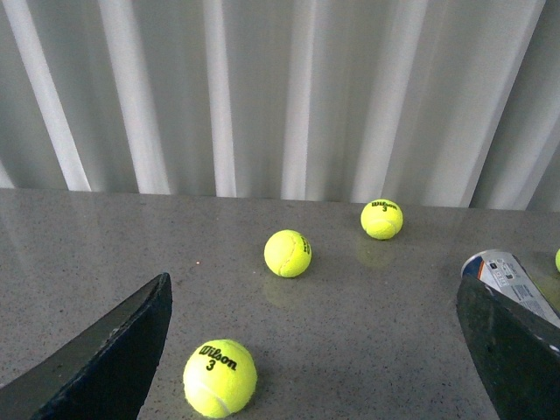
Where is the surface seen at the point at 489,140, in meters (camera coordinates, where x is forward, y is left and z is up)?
(0.631, -0.382, 0.136)

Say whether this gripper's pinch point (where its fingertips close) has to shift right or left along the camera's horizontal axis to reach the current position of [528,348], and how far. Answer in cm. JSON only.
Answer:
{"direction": "right", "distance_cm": 4.5}

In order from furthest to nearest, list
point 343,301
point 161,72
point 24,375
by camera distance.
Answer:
point 161,72 → point 343,301 → point 24,375

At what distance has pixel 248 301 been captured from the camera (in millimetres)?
462

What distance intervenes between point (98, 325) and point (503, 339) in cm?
9.3

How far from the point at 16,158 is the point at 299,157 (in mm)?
562

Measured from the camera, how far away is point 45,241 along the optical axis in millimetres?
558

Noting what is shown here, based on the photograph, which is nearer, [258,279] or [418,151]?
[258,279]

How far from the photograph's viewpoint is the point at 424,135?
0.650m

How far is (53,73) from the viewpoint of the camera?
1.846 ft

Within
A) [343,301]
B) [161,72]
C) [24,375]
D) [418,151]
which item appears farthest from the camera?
[418,151]

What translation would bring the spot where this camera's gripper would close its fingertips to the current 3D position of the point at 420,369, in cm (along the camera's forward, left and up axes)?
(28.2, -14.7, -15.0)

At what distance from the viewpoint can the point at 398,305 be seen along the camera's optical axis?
467 millimetres

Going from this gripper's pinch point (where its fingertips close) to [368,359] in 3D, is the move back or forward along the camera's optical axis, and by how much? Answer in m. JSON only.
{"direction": "forward", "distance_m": 0.292}

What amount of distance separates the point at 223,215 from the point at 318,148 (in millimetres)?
215

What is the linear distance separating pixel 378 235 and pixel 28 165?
0.698 m

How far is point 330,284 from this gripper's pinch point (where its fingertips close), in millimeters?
409

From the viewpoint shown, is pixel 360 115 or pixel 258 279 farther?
pixel 360 115

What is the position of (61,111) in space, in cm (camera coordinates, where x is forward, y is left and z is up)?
(59.6, 37.5, 17.8)

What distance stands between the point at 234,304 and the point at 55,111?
46.7cm

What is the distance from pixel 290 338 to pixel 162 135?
434 millimetres

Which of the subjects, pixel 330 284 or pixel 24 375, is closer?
pixel 24 375

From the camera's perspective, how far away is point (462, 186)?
0.683 metres

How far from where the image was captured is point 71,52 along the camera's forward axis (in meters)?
0.571

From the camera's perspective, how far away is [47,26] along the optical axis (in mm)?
534

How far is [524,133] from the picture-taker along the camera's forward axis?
0.634m

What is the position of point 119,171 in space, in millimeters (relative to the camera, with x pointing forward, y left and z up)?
(714, 329, 91)
